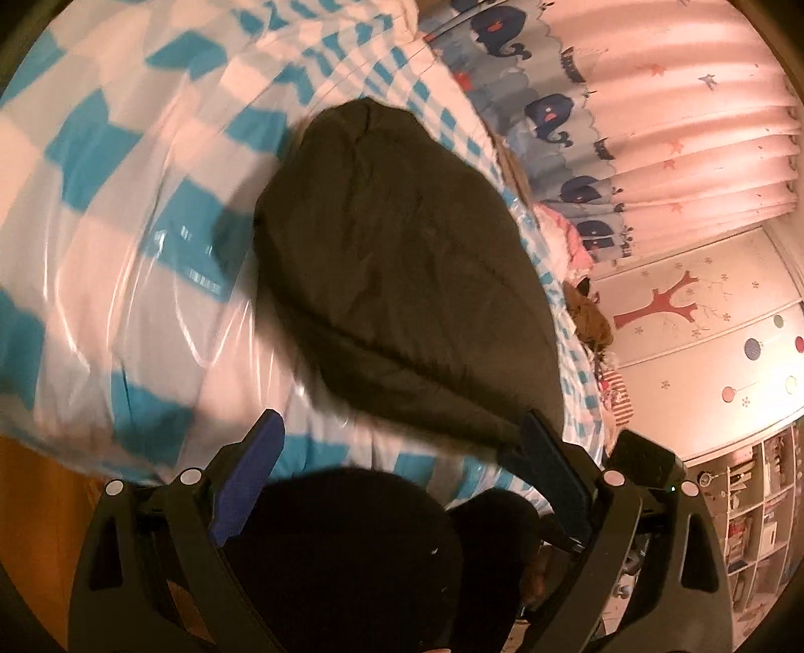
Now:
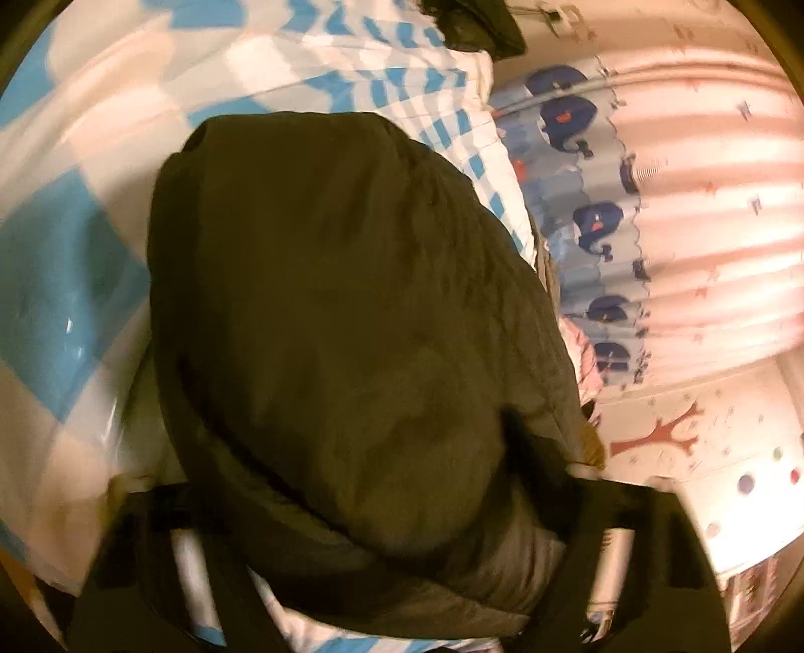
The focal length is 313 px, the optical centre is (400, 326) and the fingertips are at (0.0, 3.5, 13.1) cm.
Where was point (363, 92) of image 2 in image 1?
[314, 69]
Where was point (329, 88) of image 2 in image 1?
[291, 78]
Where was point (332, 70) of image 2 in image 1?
[287, 62]
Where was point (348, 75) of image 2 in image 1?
[299, 61]
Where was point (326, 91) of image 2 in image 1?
[290, 82]
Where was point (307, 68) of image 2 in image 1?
[270, 69]
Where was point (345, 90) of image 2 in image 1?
[302, 74]
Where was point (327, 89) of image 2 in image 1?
[290, 80]
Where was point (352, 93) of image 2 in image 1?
[306, 74]
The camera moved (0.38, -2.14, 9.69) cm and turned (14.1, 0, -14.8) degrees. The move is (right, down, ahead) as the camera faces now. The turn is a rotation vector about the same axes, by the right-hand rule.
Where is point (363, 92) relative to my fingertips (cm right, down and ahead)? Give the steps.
Match in image 1: (314, 69)
Lens distortion: too large to triangulate
Depth by eye ≈ 21.6 cm
Right of the camera ≈ -3.2 cm
Down from the camera ≈ -20.5 cm
Offset = (right, down, depth) - fingertips = (-3.2, -20.5, 21.6) - (0.0, 3.5, 13.1) = (-3.2, -24.0, 8.5) cm
Between the fingers? no
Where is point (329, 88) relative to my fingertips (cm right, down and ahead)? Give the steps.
Match in image 1: (291, 78)
Lens distortion: too large to triangulate
Depth by eye ≈ 16.8 cm
Right of the camera ≈ -5.0 cm
Down from the camera ≈ -16.8 cm
Offset = (right, down, depth) - fingertips = (-5.0, -16.8, 16.8) - (0.0, 3.5, 13.1) = (-5.0, -20.3, 3.7) cm
Between the fingers? no
